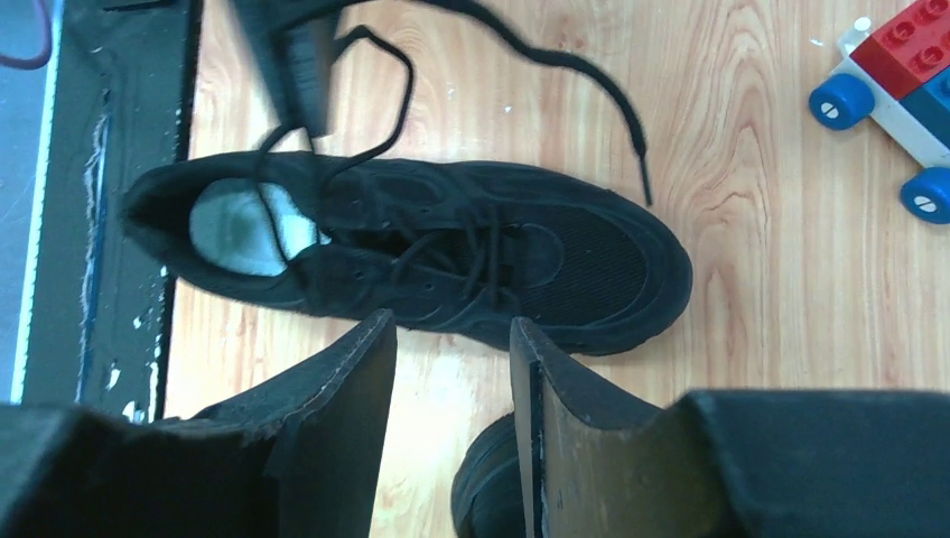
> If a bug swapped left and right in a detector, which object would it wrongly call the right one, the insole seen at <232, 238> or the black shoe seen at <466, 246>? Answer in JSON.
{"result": "the insole"}
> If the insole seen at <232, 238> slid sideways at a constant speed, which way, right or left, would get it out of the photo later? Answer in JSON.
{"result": "right"}
